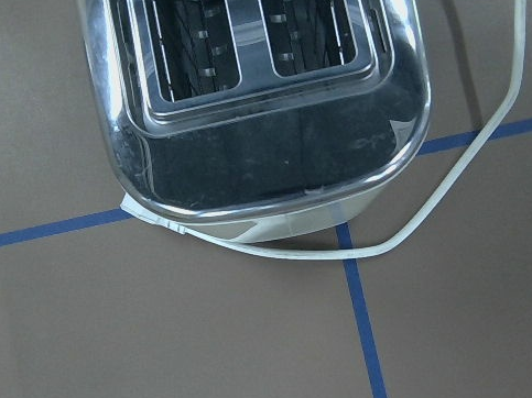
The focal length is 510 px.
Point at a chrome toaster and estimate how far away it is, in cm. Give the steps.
Pixel: (260, 80)
Opposite edges: (96, 98), (429, 98)
Size in pixels = 429 - 96 = 333 px
Real size ≈ 14.8 cm
Distance from the camera = focal length · real size / size in pixels = 510 · 14.8 / 333 = 22.7 cm
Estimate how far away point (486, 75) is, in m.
0.397
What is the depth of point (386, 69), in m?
0.223
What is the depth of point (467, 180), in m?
0.390
